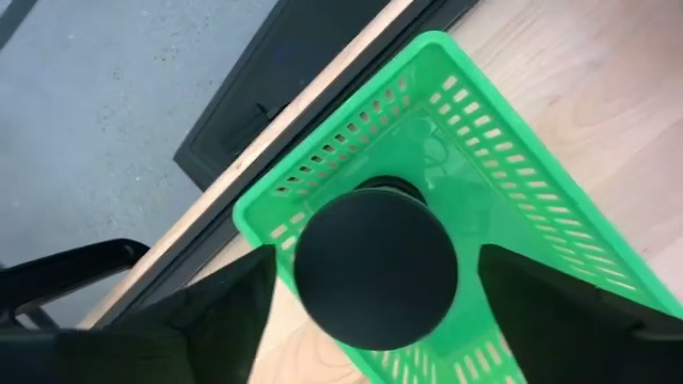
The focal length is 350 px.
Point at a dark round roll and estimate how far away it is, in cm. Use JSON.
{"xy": [376, 266], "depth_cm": 9.7}
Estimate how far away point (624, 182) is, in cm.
17.6
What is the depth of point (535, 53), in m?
0.175
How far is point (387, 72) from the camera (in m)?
0.131
